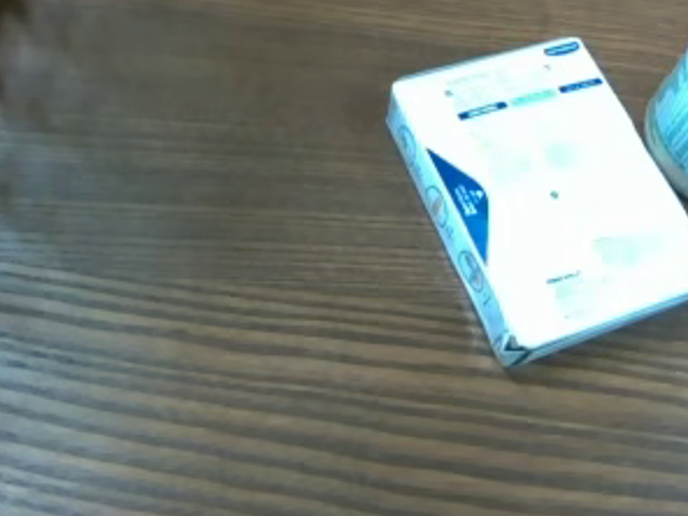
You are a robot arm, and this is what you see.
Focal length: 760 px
Grasp planning: width of the white box? Tell me briefly.

Width-wise, the white box comes in at 7.9cm.

depth from camera for the white box
Tell me briefly.

The z-distance from the camera to the white box is 24.9cm.

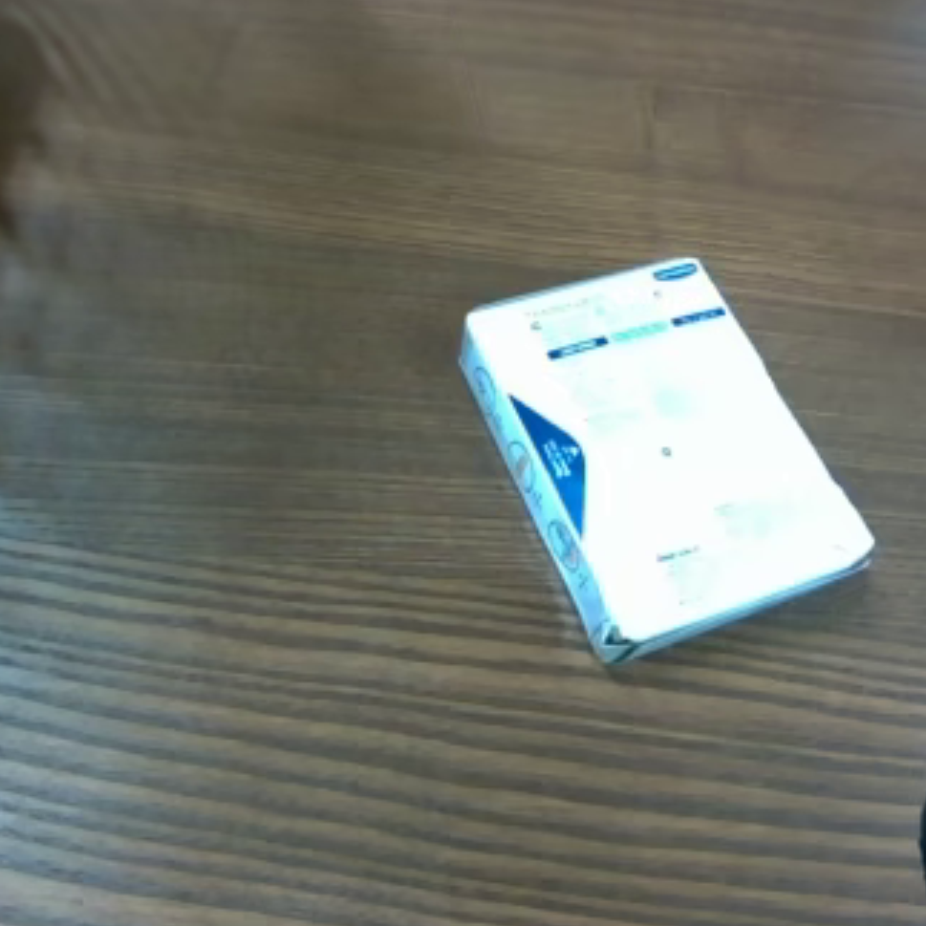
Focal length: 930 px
depth from camera for the white box
Tell me briefly.

The z-distance from the camera to the white box is 24.9cm.

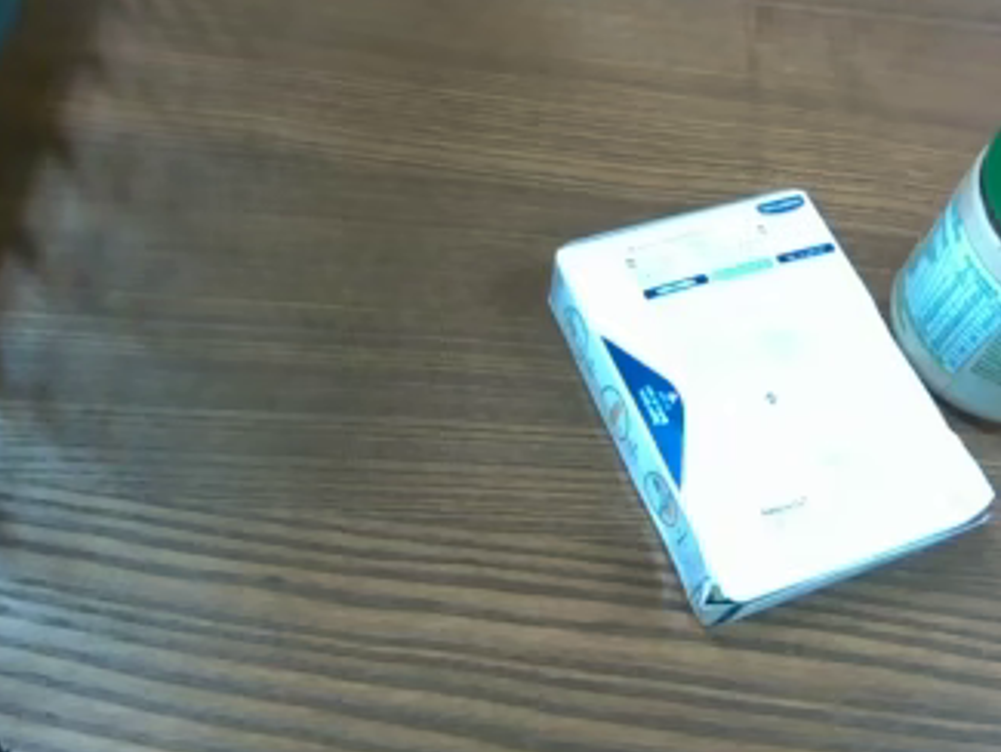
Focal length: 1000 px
depth from camera for the white box
Tell me briefly.

The z-distance from the camera to the white box is 25.3cm.

